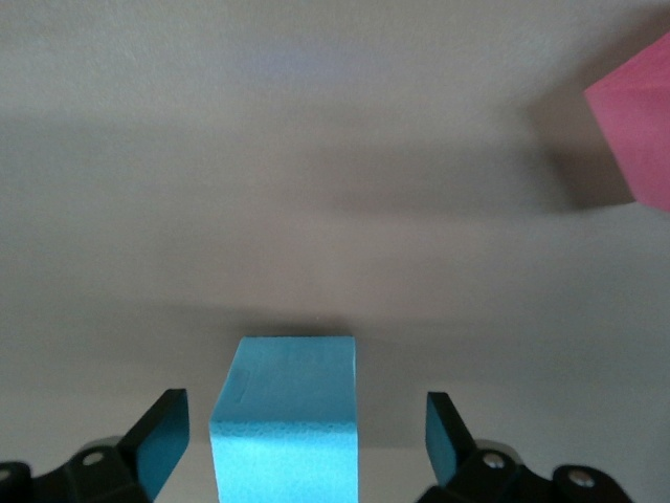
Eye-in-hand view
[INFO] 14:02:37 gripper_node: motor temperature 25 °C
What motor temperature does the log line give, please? 25 °C
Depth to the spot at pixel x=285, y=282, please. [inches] 7.8 inches
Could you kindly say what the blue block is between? The two black gripper fingers.
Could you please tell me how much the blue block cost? Sorry, the photo can't show that.
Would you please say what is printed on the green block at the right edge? That block is pink, with no visible print.
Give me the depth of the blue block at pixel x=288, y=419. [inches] 6.0 inches
